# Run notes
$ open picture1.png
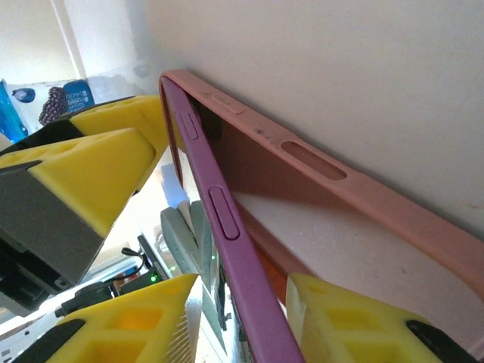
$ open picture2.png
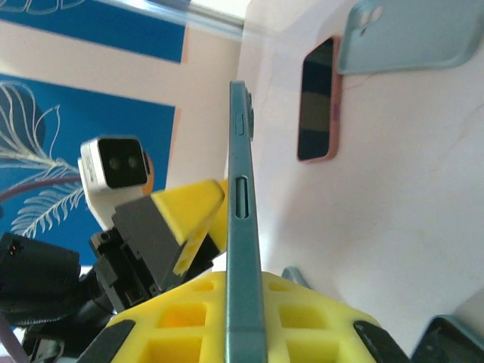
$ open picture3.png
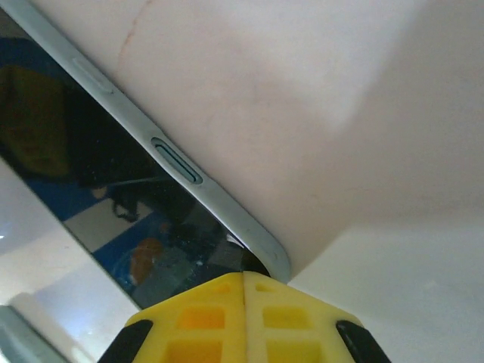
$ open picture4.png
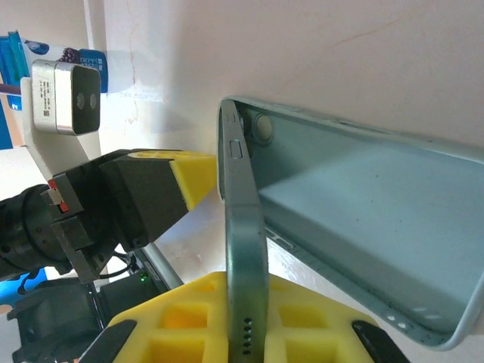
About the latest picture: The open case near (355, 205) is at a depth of 13.2 centimetres.
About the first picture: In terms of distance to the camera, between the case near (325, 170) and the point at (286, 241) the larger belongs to the point at (286, 241).
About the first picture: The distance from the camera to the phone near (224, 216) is 7.8 centimetres.
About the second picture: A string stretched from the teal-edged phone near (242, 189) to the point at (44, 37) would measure 77.2 centimetres.
